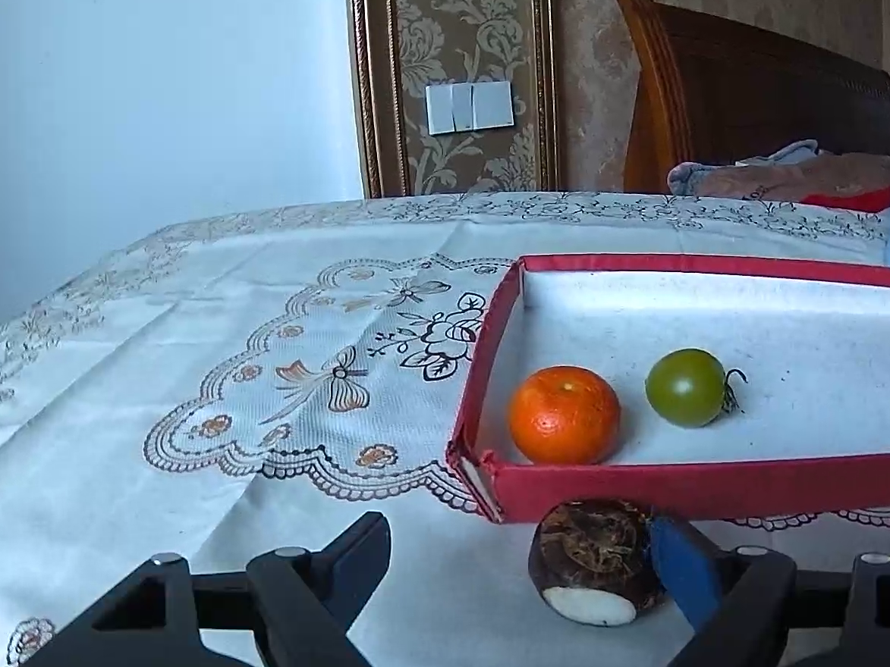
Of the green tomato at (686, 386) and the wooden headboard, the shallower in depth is the green tomato.
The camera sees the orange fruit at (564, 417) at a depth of 20.9 cm.
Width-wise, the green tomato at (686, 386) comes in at 3.4 cm.
